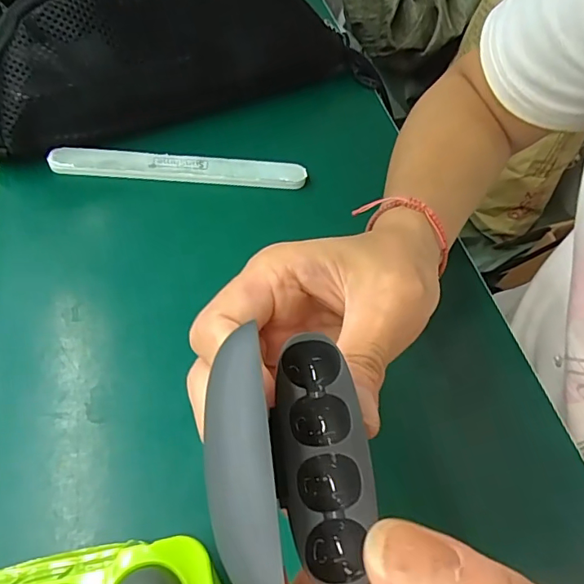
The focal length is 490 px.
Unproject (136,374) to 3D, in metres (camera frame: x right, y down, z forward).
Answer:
(-0.083, 0.044, 0.260)

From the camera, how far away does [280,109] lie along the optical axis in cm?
41.2

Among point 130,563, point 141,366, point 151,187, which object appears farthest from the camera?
point 151,187

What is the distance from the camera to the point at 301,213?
34.1 centimetres

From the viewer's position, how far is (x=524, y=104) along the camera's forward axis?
0.980 feet

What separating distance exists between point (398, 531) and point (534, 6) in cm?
28.5

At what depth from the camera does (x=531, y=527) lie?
29.8 centimetres

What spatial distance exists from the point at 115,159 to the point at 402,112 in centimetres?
111.1

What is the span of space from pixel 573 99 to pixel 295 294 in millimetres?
208

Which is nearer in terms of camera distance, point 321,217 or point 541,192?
point 321,217

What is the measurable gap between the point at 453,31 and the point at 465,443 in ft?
3.451

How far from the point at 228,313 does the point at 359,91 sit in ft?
1.082

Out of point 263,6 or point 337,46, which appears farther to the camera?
point 337,46

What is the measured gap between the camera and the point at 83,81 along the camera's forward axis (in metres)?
0.320

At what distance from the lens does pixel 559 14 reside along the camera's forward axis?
0.254 metres

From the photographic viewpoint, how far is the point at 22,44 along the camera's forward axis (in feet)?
0.980

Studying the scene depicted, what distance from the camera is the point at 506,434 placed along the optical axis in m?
0.318

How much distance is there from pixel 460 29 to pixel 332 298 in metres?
1.133

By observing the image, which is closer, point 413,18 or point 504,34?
point 504,34

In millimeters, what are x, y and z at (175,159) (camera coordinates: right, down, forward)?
(-82, -92, 343)

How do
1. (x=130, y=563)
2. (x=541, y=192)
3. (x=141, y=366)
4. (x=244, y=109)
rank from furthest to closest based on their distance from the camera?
(x=541, y=192), (x=244, y=109), (x=141, y=366), (x=130, y=563)

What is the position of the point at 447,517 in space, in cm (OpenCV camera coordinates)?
(9.7, 14.2, 31.3)

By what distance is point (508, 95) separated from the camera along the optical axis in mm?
304
